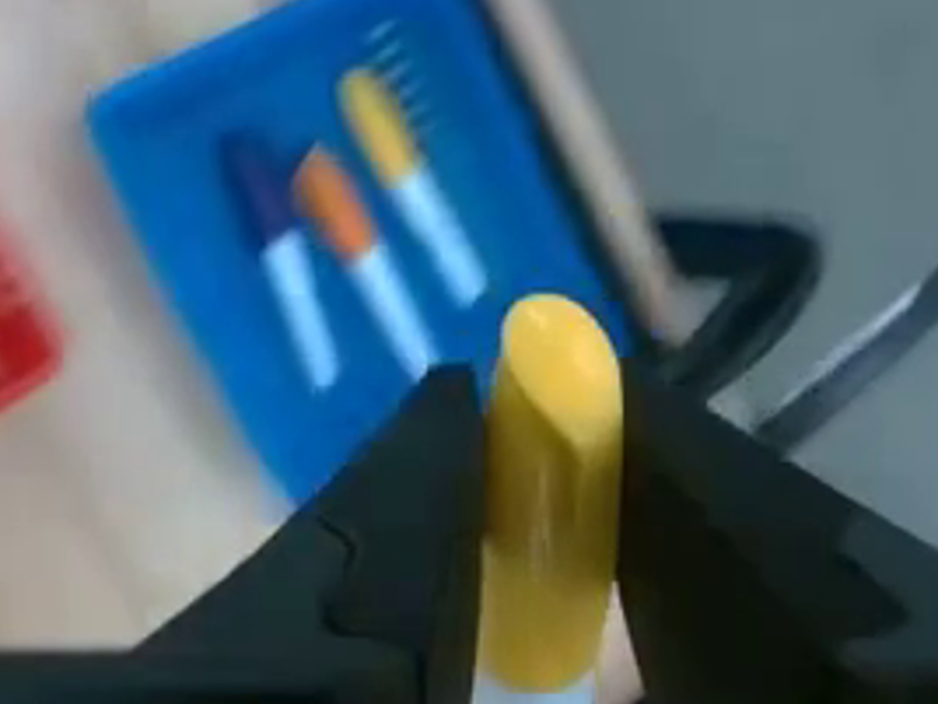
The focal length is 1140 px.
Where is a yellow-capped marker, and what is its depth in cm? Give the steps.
Position in the image: (369, 103)
Edge pixels: (351, 71), (470, 302)
Size in pixels = √((470 - 351)² + (302 - 71)²) = 260 px
True size ≈ 8.6 cm
Distance = focal length · true size / size in pixels = 1140 · 8.6 / 260 = 37.7 cm
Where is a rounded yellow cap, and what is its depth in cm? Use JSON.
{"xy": [554, 394], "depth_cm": 9.3}
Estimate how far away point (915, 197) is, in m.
1.644
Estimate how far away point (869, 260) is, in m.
1.600
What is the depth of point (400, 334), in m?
0.377
